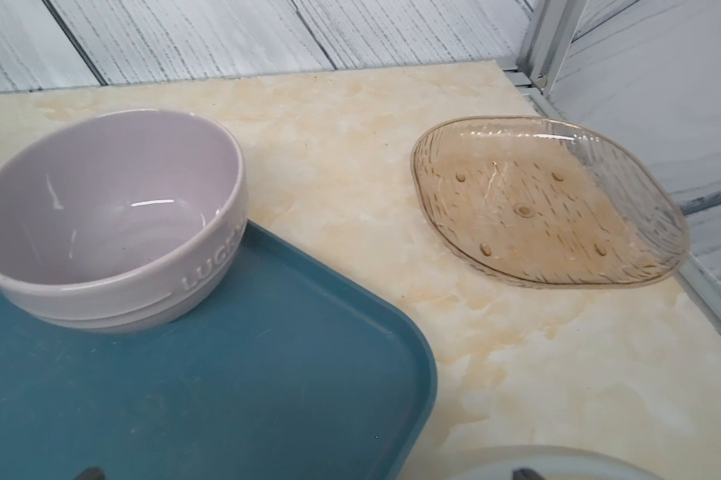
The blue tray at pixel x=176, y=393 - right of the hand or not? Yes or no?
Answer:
No.
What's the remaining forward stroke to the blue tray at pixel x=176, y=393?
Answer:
65 millimeters.
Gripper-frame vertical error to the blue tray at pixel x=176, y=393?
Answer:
Down: 46 millimeters.
